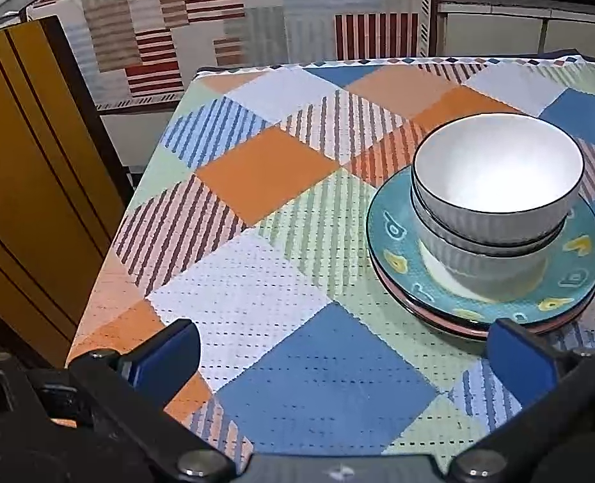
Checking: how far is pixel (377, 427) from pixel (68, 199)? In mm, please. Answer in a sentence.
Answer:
The direct distance between pixel (377, 427) and pixel (68, 199) works out to 556 millimetres.
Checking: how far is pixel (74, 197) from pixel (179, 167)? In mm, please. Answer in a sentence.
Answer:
The direct distance between pixel (74, 197) and pixel (179, 167) works out to 230 millimetres.
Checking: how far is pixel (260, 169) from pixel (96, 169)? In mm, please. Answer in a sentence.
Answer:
The direct distance between pixel (260, 169) and pixel (96, 169) works out to 326 millimetres.
